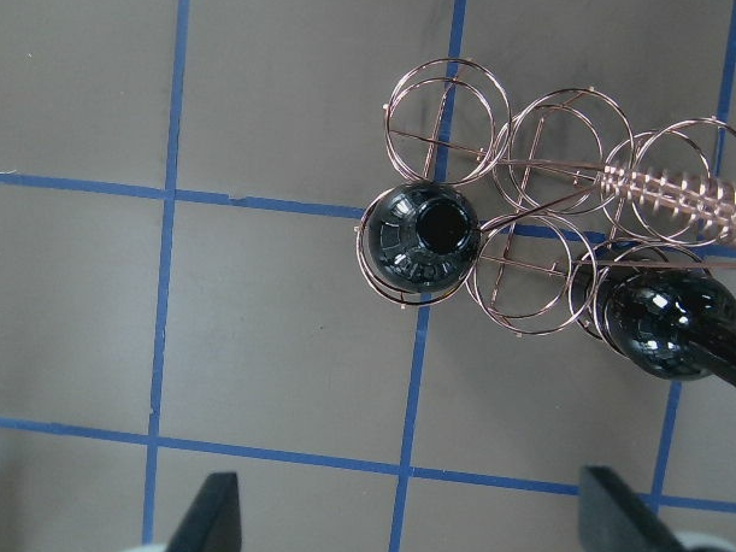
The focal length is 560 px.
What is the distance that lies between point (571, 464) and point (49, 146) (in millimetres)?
568

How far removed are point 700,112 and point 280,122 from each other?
368 millimetres

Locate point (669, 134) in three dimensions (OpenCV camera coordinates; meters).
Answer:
(0.263, -0.124, 0.483)

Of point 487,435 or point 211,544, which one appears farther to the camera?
point 487,435

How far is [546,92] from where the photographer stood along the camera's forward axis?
19.08 inches

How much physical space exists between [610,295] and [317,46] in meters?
0.320

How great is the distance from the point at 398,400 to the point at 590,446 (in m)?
0.185

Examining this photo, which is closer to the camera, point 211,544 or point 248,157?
point 211,544

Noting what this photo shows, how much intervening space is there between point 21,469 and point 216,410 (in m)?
0.210

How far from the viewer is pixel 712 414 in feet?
1.681

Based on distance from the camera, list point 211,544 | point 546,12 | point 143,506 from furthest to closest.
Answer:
1. point 143,506
2. point 546,12
3. point 211,544

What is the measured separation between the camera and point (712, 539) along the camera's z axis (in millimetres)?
527

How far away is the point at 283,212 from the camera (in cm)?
50.8

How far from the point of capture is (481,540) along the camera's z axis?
1.764 ft

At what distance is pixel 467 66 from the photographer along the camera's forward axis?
0.485 metres

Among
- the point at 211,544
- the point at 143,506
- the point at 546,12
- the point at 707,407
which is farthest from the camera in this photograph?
the point at 143,506

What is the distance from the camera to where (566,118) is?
486mm

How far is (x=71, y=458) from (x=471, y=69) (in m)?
0.529

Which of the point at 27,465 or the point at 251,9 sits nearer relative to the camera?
the point at 251,9

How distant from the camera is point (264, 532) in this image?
0.547m

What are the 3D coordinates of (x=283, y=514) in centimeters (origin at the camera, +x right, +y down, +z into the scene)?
(-8.2, 23.2, 54.4)

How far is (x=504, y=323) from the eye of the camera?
45.5cm

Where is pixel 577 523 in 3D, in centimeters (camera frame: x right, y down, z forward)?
(20.0, 23.6, 53.1)
